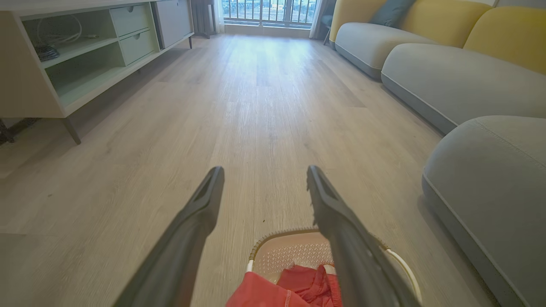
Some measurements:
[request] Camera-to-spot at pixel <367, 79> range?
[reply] approximately 190.0 cm
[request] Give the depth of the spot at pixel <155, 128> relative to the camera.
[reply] approximately 103.7 cm
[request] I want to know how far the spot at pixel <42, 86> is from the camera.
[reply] approximately 67.1 cm
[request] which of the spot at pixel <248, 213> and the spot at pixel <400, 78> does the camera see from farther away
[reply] the spot at pixel <400, 78>
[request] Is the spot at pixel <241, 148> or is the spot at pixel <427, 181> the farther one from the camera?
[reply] the spot at pixel <241, 148>
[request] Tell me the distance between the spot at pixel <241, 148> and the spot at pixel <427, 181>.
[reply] approximately 71.3 cm
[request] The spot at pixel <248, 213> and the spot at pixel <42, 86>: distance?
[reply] approximately 82.5 cm
